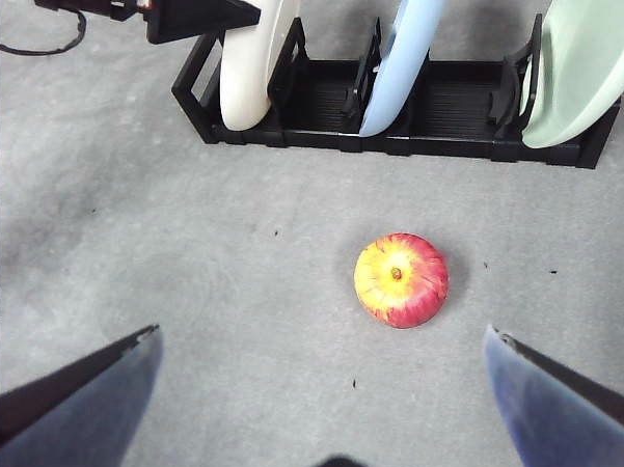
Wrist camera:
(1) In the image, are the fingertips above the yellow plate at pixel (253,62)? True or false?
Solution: False.
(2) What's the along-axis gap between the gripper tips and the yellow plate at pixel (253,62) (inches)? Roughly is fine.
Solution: Along the tool axis, the yellow plate at pixel (253,62) sits beyond the tool tip by 12 in.
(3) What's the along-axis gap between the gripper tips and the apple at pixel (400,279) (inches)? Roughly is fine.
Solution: Along the tool axis, the apple at pixel (400,279) sits beyond the tool tip by 8 in.
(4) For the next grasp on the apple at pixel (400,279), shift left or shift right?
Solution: Relative to the end effector, the apple at pixel (400,279) falls on the right.
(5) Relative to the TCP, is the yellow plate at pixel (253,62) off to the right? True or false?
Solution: False
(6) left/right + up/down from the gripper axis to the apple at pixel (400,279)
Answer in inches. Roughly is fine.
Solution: The in-plane displacement from the gripper axis to the apple at pixel (400,279) amounts to 2 in right and 3 in down.
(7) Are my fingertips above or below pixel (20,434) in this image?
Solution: The fingertips appear above pixel (20,434) in the image.
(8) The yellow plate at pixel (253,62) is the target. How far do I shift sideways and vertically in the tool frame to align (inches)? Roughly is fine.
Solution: To center the yellow plate at pixel (253,62) on the tool axis, the gripper moves 3 in left and 3 in up.
